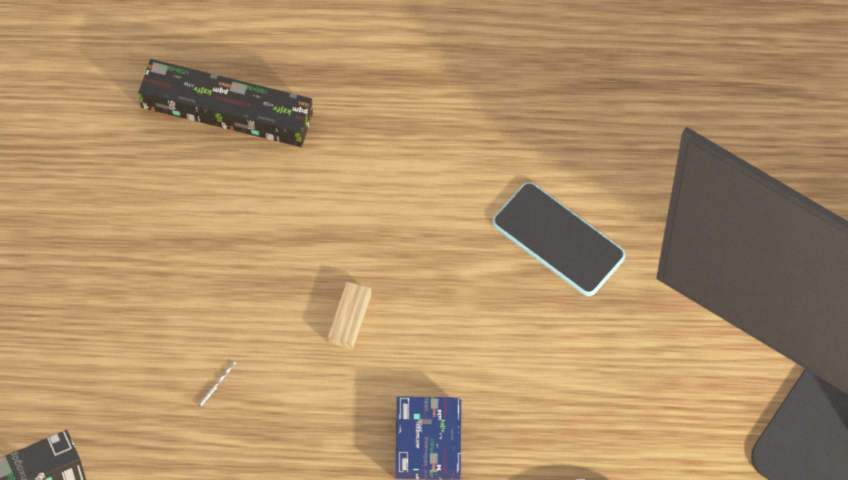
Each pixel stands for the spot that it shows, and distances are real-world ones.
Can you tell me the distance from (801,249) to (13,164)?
95.9 cm

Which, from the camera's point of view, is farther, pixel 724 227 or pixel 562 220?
pixel 562 220

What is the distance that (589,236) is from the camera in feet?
11.005

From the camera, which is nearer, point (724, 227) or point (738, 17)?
point (724, 227)

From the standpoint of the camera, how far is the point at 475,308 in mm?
3326

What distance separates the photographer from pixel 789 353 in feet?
10.334

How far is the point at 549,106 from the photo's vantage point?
343.2 centimetres

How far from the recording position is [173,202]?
3.380m

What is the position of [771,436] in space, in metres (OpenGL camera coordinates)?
(0.377, -0.213, -3.253)

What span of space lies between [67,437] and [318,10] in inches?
26.40

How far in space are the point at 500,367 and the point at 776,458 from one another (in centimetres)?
31.7

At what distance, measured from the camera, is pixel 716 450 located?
3.257m

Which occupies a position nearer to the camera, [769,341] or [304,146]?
[769,341]

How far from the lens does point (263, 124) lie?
338.1cm

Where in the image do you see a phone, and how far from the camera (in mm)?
(558, 239), 3353 mm

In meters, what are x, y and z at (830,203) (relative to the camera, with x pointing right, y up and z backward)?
(0.458, 0.041, -3.381)

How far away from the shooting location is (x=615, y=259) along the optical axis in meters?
3.343

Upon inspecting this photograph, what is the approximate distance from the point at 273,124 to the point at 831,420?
70.3 centimetres
